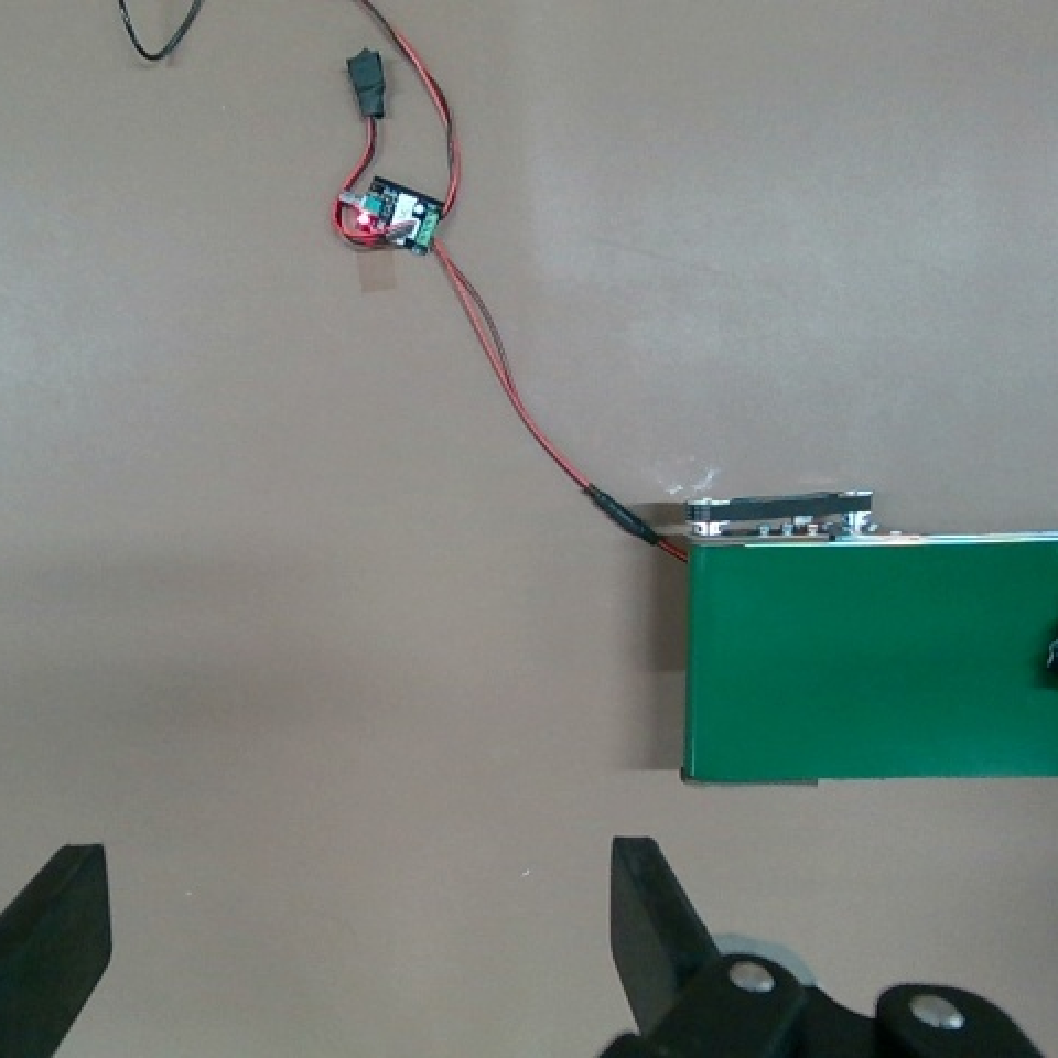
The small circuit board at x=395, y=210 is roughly 1.3 inches across.
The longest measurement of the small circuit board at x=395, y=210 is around 2.1 inches.
